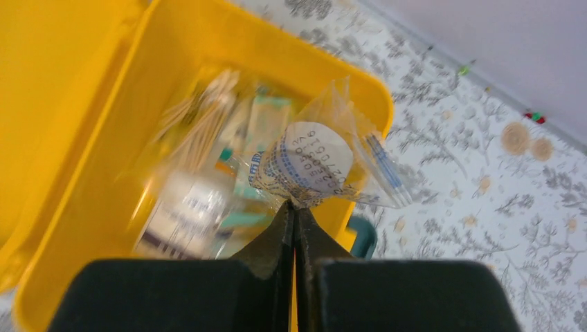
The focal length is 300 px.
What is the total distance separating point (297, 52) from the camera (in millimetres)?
195

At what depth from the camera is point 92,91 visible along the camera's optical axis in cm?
16.8

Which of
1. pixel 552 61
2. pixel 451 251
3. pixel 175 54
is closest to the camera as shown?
pixel 175 54

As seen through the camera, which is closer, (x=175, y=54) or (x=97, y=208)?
(x=97, y=208)

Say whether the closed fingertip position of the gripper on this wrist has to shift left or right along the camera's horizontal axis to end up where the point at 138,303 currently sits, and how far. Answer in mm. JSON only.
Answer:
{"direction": "left", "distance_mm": 16}

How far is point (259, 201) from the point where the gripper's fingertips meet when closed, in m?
0.100

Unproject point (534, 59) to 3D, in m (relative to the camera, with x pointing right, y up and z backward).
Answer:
(0.230, 0.107, -0.286)

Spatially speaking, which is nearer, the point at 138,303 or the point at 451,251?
the point at 138,303

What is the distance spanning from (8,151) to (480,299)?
251mm

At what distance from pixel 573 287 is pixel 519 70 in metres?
0.288

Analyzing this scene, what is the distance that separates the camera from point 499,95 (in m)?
0.347

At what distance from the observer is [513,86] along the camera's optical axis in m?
0.339

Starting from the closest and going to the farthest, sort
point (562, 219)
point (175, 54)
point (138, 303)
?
point (138, 303) < point (175, 54) < point (562, 219)

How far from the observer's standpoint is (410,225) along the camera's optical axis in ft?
1.091

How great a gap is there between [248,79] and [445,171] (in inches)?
9.36

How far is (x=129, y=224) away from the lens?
0.900ft

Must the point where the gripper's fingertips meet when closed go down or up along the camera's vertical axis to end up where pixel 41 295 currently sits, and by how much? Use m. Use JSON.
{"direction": "down", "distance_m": 0.055}

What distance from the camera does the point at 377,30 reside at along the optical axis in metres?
0.317

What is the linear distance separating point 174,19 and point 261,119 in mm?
97

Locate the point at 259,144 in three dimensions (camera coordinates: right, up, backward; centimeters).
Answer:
(-3.1, 2.0, -24.8)

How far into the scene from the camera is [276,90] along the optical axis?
26.4 cm

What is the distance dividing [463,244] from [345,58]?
0.251 meters

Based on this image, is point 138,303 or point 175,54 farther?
point 175,54

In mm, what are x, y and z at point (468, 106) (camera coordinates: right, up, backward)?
(197, 72, -340)

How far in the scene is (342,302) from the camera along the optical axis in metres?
0.031

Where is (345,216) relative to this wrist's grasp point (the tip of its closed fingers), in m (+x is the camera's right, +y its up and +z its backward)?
(0.031, -0.011, -0.037)

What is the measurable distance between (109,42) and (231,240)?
6.52 inches
